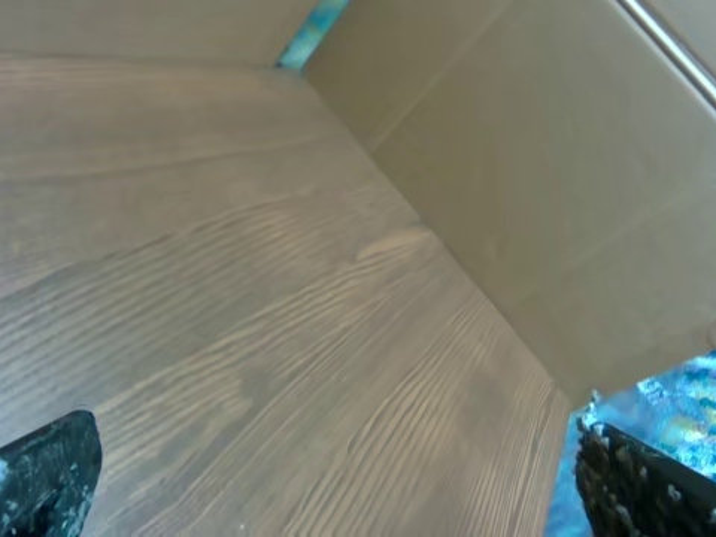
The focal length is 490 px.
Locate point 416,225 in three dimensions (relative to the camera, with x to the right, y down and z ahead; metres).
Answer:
(0.103, -0.075, 0.857)

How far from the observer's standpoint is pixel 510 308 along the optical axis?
862mm

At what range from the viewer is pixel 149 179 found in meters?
0.522

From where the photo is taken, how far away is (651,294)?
0.748 m

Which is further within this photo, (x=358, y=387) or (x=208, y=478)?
(x=358, y=387)

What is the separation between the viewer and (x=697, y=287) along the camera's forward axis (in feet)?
2.348

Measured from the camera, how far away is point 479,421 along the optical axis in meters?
0.654

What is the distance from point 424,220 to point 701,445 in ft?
1.926

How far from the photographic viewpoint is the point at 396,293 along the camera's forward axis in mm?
700

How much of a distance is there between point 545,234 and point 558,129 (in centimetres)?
16.7

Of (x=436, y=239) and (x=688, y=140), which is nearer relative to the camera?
(x=688, y=140)

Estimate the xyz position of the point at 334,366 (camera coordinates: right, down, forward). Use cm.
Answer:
(-2.6, 10.9, 54.2)

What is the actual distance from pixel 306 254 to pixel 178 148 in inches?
7.92

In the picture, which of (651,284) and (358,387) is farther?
(651,284)

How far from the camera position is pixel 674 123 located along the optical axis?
2.193 ft

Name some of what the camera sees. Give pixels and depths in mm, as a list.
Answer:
- cardboard wall (570, 179): 753 mm

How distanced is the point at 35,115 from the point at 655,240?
31.93 inches

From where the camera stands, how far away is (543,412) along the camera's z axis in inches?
30.45
